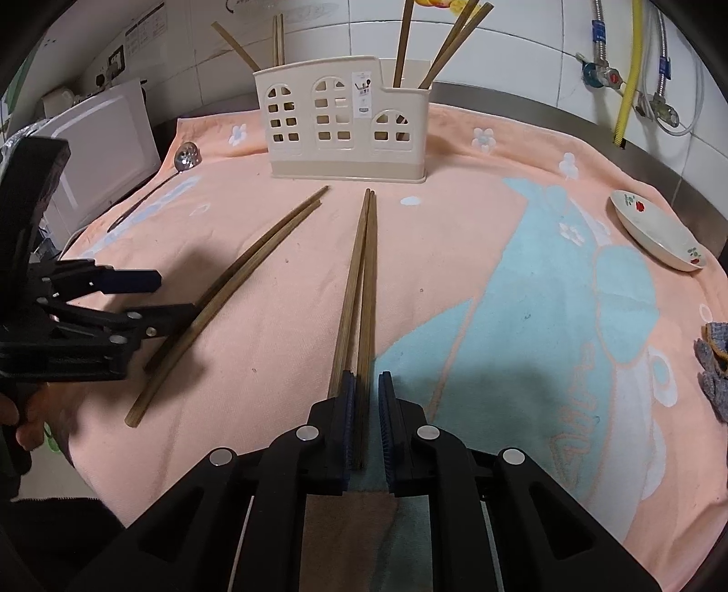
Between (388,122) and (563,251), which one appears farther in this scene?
(388,122)

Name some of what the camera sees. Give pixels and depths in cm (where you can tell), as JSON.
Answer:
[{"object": "grey cloth", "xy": [714, 364]}, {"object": "white appliance", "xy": [104, 136]}, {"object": "cream house-shaped holder", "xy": [345, 132], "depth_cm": 25.2}]

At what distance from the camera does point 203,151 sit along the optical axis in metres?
0.422

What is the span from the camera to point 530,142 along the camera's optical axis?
1.003ft

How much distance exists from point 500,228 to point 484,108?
24.2 cm

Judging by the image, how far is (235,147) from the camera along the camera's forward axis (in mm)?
410

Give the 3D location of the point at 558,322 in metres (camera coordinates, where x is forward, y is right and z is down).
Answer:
(0.148, 0.125, 0.008)

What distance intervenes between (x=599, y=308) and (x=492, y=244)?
10.2 cm

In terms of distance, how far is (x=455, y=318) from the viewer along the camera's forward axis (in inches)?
6.09

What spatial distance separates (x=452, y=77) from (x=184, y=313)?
17.91 inches

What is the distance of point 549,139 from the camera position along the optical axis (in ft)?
0.954

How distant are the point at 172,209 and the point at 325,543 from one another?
0.387 m

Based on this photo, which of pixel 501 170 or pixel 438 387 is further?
pixel 501 170

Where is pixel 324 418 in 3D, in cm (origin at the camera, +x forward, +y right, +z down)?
(8.6, -1.3, 3.5)

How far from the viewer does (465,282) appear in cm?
17.5

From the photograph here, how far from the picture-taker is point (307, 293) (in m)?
0.172

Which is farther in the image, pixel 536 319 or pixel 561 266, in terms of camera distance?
pixel 561 266

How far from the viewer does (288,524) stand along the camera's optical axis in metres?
0.043
